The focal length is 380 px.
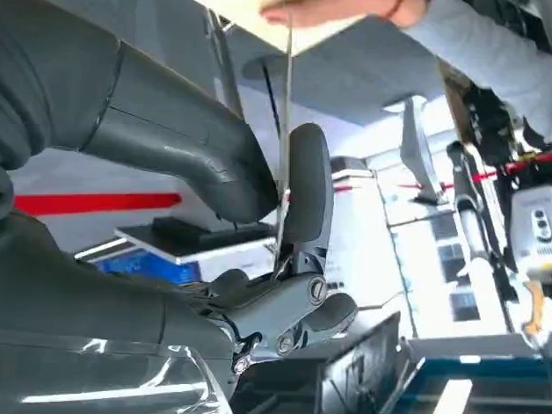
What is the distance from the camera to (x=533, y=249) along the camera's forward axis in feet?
5.078

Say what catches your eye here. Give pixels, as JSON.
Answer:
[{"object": "card", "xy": [288, 129]}]

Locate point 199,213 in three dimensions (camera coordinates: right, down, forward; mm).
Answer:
(-226, 18, 1120)

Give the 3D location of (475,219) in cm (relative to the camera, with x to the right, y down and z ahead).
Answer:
(92.7, 5.7, 175.8)

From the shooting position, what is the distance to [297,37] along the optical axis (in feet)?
1.978

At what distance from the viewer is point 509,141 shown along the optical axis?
1.608 m

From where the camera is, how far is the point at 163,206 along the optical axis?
1169 mm

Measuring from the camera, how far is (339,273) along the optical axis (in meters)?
5.858

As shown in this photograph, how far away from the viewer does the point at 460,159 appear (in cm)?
184.0

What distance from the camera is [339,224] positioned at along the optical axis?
5.877 metres

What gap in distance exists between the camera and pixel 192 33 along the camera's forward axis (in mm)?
1248
